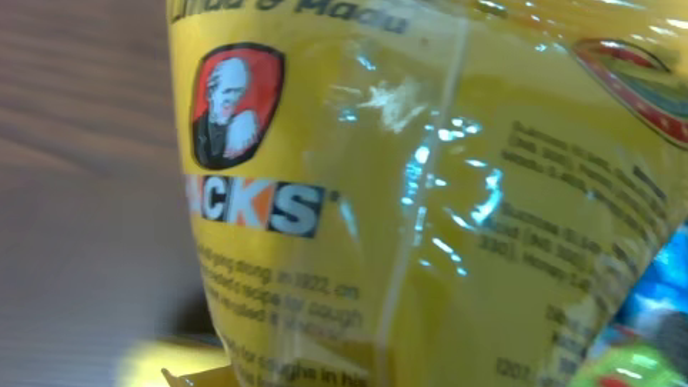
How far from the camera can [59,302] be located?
0.800 ft

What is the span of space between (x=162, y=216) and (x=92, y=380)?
86 millimetres

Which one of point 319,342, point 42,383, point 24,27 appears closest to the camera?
point 319,342

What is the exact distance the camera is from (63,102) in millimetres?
257

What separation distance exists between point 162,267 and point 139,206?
0.114ft

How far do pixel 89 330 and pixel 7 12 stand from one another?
0.174 meters

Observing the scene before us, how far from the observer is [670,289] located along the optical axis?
9.45 inches

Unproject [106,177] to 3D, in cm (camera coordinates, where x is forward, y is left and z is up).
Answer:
(25.5, 12.4, 0.8)

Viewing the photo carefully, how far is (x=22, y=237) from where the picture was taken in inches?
9.69

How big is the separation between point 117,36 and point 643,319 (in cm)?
32.8

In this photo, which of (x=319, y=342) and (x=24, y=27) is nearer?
(x=319, y=342)

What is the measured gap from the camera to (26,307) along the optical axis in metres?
0.242

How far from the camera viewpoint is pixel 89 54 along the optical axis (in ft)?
0.861

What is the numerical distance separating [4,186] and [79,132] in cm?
4.3

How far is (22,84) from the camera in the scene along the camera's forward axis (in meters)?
0.256

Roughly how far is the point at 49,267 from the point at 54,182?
0.143 feet

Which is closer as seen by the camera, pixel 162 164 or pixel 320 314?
pixel 320 314

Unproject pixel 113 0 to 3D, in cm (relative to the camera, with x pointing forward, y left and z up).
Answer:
(26.8, 12.9, 10.8)

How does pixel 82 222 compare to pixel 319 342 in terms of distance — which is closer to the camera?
pixel 319 342

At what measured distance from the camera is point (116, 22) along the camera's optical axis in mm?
267

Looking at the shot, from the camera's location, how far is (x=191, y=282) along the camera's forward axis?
252 millimetres

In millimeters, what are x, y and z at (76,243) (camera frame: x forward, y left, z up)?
(249, 135, -25)

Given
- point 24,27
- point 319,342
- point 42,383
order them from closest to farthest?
point 319,342
point 42,383
point 24,27
